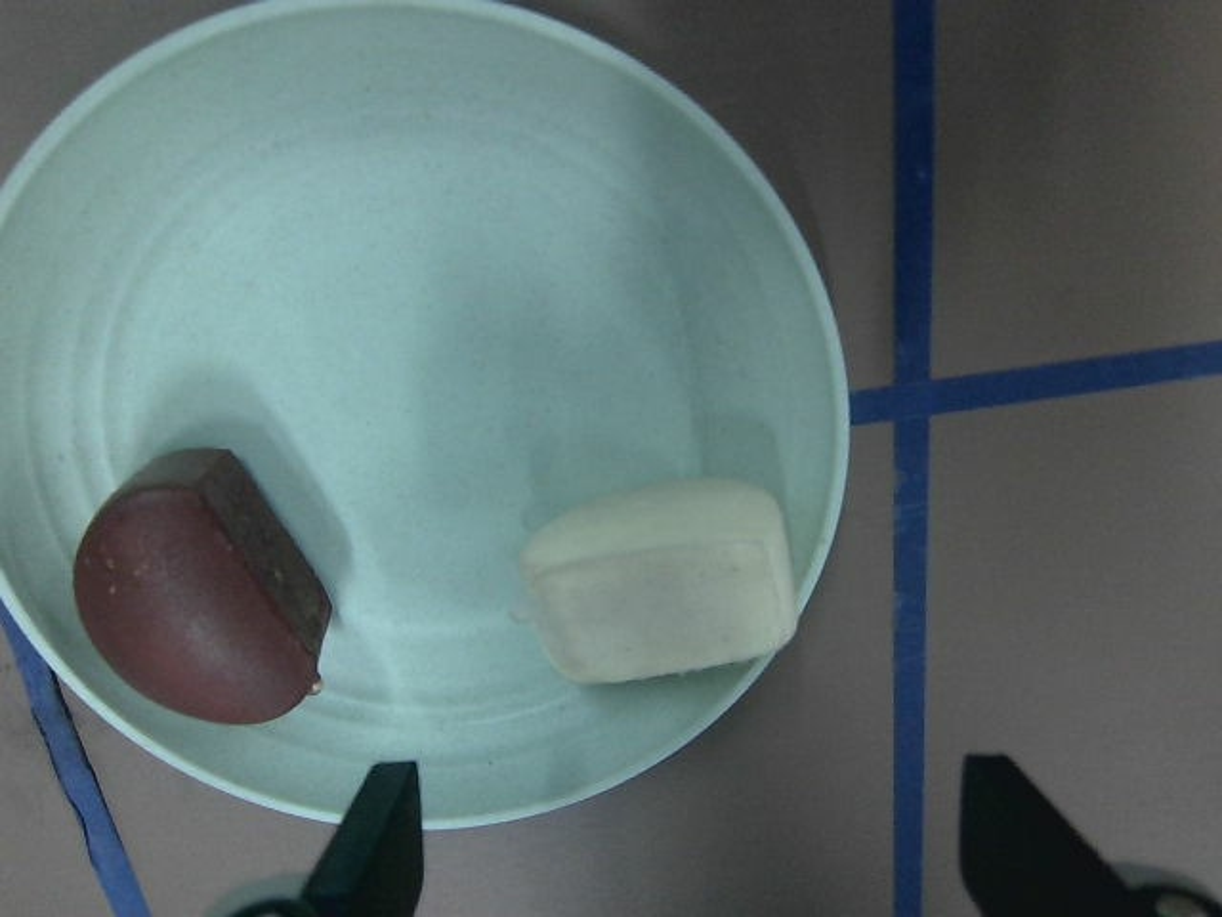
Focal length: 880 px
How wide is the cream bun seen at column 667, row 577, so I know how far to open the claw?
6.1 cm
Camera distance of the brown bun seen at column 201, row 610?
19.2 cm
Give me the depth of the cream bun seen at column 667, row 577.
19.8 cm
